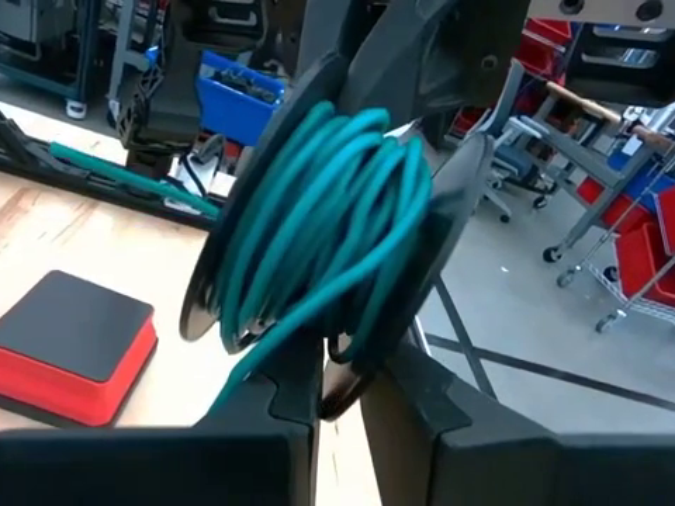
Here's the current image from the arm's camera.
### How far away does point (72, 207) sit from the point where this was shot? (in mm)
547 mm

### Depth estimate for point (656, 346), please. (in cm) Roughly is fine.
298 cm

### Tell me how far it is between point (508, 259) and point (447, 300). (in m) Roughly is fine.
1.03 m

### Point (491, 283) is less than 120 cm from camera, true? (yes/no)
No

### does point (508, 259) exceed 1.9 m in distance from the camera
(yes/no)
Yes

